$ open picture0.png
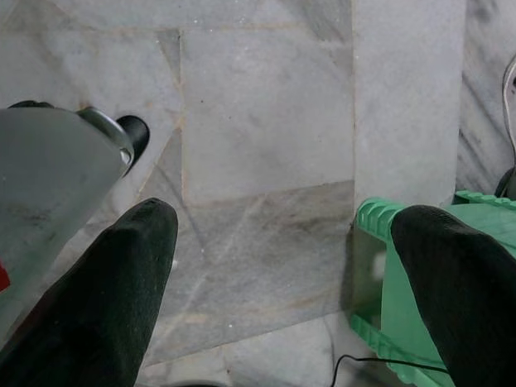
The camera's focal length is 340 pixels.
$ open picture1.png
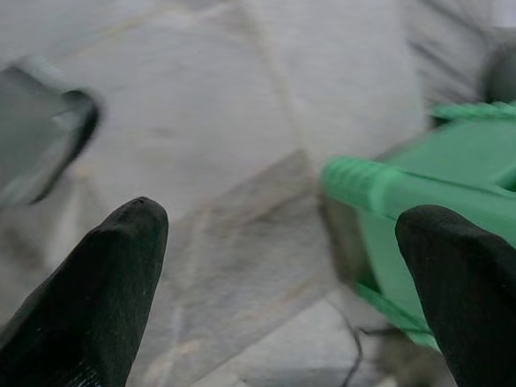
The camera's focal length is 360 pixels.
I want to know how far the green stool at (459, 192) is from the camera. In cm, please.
47.5 cm
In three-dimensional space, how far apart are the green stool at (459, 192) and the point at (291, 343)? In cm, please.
47.1 cm
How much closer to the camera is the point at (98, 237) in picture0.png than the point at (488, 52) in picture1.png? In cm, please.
75.6 cm
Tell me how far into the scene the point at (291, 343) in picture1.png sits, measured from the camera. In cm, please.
76.0 cm
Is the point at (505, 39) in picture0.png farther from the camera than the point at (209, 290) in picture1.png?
yes
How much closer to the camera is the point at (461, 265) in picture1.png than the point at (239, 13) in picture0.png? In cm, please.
53.1 cm
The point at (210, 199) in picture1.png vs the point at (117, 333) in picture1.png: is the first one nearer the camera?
no
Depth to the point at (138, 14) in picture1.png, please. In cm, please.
55.4 cm
